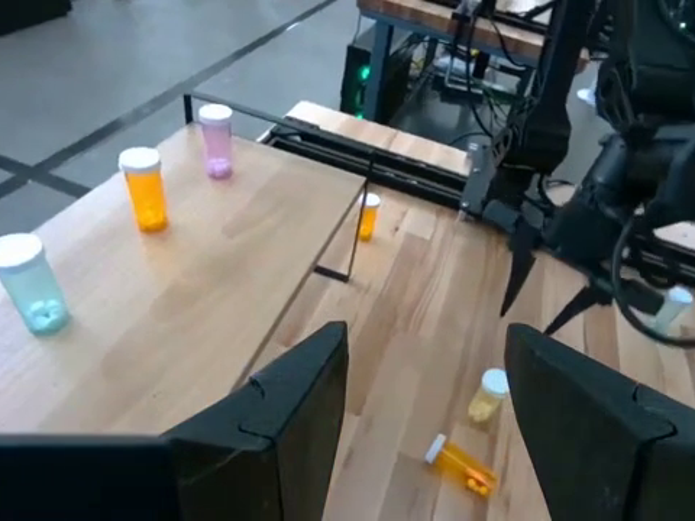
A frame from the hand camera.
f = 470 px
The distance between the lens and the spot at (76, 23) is 297.0 centimeters.
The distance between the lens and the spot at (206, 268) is 36.1 centimeters.
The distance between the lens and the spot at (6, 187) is 186.5 centimeters.
